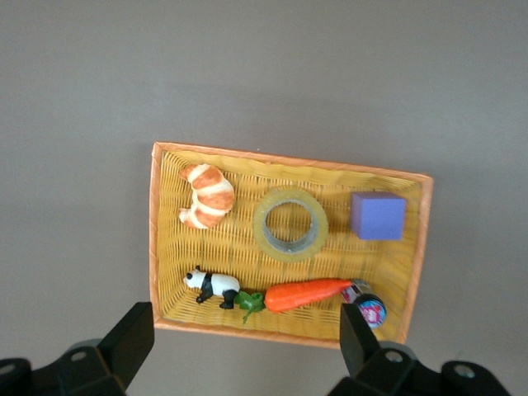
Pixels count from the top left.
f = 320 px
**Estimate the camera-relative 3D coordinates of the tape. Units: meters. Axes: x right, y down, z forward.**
0.025, 0.075, 0.482

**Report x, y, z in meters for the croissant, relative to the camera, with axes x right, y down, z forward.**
-0.077, -0.012, 0.463

